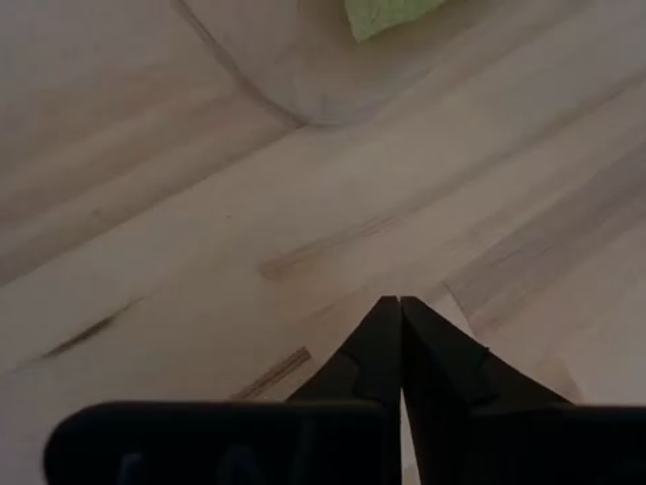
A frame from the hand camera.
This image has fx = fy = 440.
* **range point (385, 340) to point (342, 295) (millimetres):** 62
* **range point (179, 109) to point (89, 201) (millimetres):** 37
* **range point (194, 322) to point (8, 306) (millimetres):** 48
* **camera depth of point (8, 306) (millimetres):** 124
